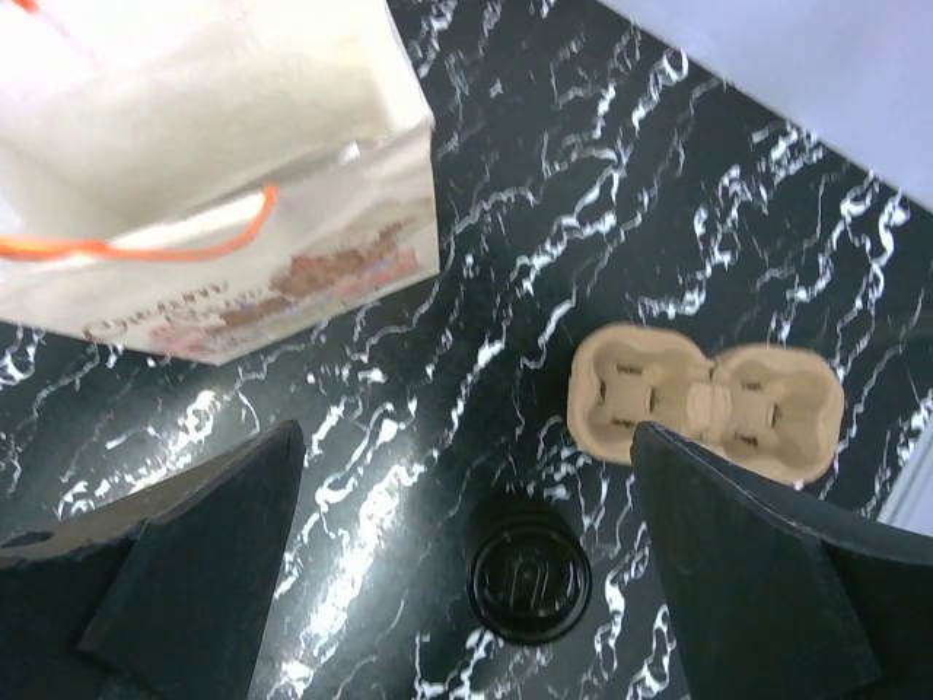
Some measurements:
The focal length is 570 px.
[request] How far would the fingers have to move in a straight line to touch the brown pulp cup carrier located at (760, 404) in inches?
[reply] 16.6
